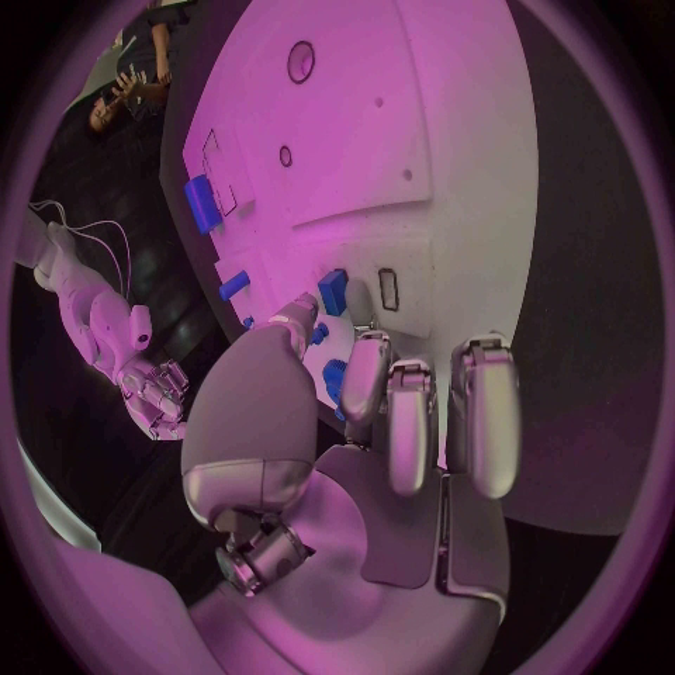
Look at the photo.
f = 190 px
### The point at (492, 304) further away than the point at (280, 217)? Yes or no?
no

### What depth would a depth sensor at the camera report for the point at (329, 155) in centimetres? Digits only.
8.8

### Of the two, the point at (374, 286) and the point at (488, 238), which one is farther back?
point at (374, 286)

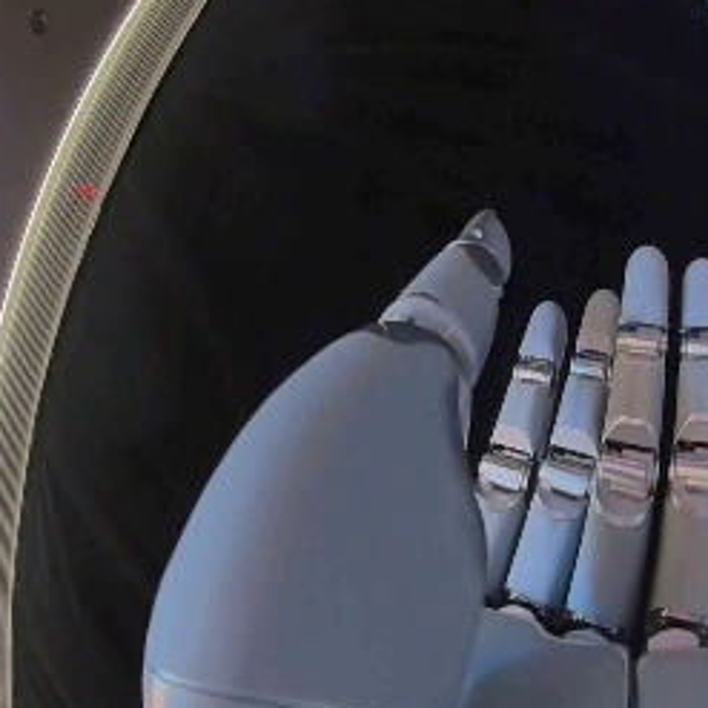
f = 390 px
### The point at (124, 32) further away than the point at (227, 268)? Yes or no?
yes

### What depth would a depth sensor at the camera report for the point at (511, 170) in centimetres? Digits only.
57.8

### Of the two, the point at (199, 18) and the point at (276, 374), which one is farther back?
point at (199, 18)

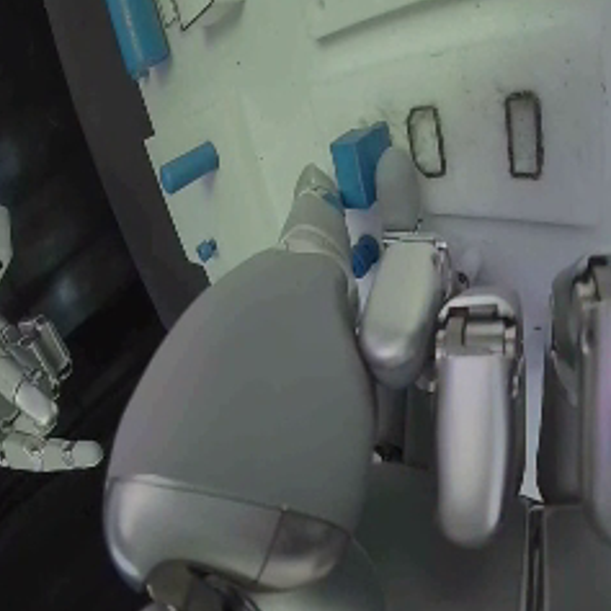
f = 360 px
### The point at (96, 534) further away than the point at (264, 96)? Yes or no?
yes

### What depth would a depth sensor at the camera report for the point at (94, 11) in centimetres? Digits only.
28.9

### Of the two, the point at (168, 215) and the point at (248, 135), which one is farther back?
point at (168, 215)

